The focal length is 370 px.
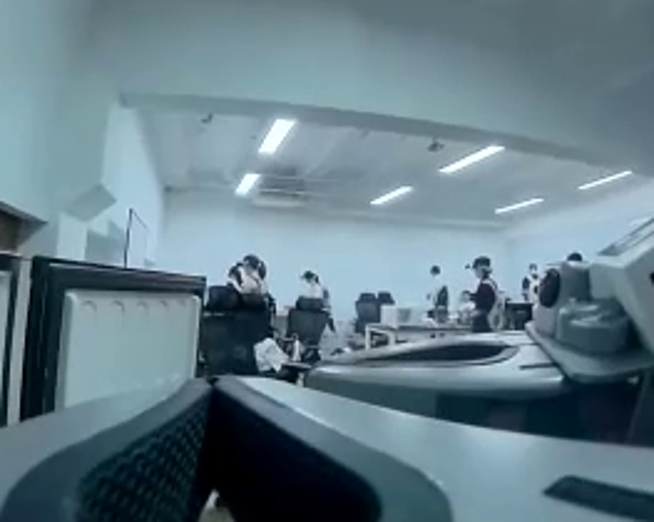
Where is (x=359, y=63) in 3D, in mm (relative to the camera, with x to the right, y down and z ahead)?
(229, -1087, 1976)

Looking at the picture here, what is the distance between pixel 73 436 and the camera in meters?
0.066

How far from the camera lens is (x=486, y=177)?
183.06 inches

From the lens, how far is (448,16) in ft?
7.219

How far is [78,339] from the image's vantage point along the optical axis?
40.8 centimetres

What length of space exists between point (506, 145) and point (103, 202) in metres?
2.523

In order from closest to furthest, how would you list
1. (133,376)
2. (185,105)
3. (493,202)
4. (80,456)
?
(80,456) < (133,376) < (185,105) < (493,202)

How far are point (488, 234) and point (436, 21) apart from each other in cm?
359.0

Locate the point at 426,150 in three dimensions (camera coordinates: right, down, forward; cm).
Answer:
(114.1, -119.2, 419.8)

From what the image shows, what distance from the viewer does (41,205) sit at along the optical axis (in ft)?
4.038

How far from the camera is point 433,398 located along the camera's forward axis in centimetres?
14.2

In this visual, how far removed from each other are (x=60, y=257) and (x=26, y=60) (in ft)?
2.875

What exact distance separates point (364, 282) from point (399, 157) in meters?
1.509

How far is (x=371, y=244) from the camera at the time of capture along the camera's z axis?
472.8cm

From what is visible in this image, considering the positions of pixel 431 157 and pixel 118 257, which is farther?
pixel 431 157

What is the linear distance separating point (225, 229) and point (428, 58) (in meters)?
2.856

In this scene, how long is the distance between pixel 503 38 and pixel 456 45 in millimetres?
462

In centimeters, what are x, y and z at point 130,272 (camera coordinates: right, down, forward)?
(-29.6, 2.5, 52.2)

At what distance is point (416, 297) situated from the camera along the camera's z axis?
194.11 inches

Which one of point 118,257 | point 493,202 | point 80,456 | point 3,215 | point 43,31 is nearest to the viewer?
point 80,456

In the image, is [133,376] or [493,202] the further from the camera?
[493,202]

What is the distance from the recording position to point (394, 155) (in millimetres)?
4255

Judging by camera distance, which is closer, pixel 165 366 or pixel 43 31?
pixel 165 366
